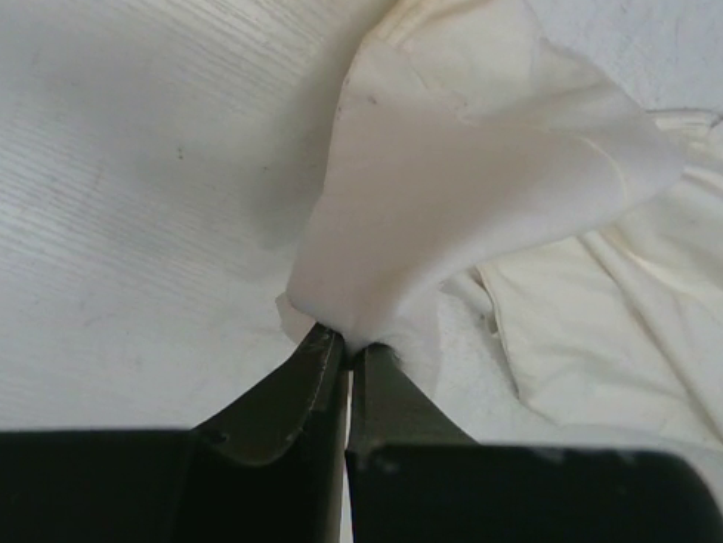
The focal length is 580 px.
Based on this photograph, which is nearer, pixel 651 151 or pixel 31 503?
pixel 31 503

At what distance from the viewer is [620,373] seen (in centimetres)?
40.3

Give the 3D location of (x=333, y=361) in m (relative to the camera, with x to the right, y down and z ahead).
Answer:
(-0.005, 0.017, 0.109)

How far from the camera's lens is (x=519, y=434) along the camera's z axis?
1.319 ft

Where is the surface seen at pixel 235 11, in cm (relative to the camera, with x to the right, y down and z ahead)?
(-5.3, -10.9, 24.2)

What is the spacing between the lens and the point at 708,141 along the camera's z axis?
0.359 m

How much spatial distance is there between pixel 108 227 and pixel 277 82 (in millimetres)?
99

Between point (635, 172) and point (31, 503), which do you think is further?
point (635, 172)

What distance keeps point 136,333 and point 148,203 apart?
0.214ft

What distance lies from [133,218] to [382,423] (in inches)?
8.39

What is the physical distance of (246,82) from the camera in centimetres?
25.4

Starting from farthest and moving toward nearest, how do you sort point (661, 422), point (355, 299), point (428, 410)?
point (661, 422) → point (355, 299) → point (428, 410)

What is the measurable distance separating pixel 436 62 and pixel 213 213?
4.97 inches

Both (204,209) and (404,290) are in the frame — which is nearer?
(404,290)

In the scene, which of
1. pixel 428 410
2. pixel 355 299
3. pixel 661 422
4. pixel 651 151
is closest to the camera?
pixel 428 410

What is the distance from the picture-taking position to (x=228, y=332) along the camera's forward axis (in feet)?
0.976

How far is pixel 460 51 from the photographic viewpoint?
0.272 metres

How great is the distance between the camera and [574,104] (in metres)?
0.287

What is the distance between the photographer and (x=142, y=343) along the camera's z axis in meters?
0.284

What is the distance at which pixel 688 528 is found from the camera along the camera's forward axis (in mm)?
30

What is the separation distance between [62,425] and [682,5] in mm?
395

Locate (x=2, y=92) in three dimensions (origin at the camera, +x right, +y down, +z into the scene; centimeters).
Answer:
(-14.0, -7.0, 22.5)

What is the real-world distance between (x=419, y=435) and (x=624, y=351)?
366mm
